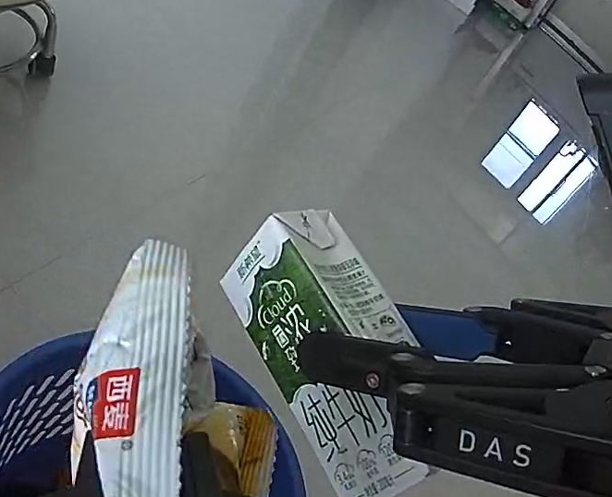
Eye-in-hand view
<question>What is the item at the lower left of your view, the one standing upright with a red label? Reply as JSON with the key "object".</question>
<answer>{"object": "white ridged snack packet"}</answer>
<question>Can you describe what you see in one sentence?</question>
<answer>A black gripper is at a green and white milk carton beside a blue basket holding packaged snacks, above a shiny grey floor.</answer>
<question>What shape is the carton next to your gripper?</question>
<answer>It is a tall rectangular box.</answer>
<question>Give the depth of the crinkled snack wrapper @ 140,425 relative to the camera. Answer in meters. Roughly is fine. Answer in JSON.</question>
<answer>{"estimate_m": 0.10}</answer>
